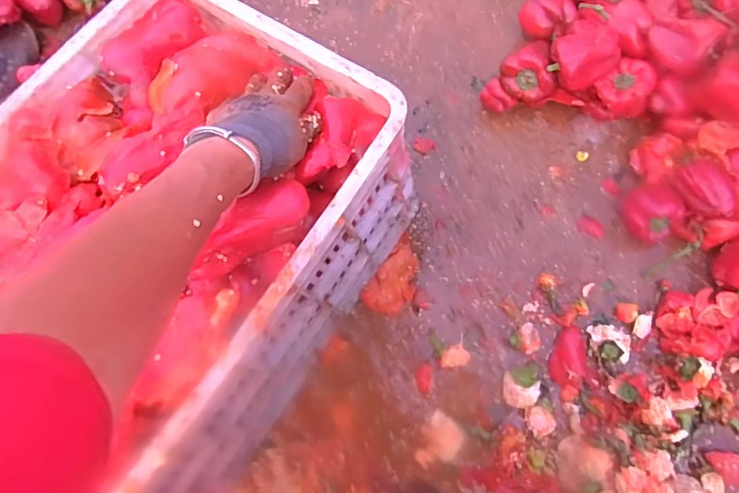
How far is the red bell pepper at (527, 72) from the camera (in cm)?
75.5
